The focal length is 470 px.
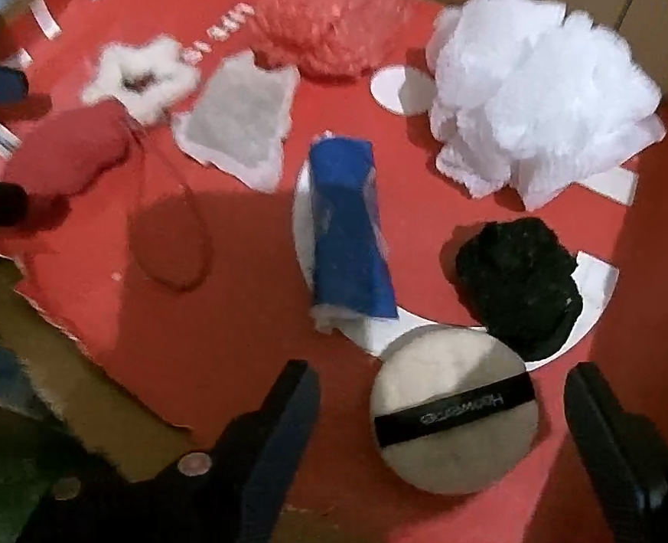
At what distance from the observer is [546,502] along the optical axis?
134 millimetres

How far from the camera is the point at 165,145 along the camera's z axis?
0.677 ft

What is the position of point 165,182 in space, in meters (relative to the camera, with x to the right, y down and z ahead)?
(-0.075, -0.037, 0.197)

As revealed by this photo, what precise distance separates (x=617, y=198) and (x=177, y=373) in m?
0.195

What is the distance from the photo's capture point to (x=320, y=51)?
0.188 meters

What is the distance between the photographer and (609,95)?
5.33 inches

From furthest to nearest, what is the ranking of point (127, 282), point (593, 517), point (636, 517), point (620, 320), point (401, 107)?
point (401, 107)
point (127, 282)
point (620, 320)
point (593, 517)
point (636, 517)

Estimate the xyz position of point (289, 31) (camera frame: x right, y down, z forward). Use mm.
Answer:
(-23, -100, 182)

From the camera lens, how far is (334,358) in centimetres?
16.2

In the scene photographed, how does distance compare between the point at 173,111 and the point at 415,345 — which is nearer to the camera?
the point at 415,345

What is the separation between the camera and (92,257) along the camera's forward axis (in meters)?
0.186

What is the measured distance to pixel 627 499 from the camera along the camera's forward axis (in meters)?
0.064

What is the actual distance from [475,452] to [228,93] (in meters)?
0.158

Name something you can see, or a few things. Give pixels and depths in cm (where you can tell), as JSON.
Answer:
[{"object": "round powder puff", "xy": [455, 412], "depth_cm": 13.6}, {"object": "pink mesh pouf", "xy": [331, 17]}, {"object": "blue roll", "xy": [347, 235], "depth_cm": 16.1}, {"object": "white mesh pouf", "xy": [536, 103]}]

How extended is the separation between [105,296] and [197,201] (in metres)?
0.055

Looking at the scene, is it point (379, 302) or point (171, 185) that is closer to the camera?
point (379, 302)

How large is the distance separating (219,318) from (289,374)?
2.80 inches

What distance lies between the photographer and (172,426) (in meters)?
0.147
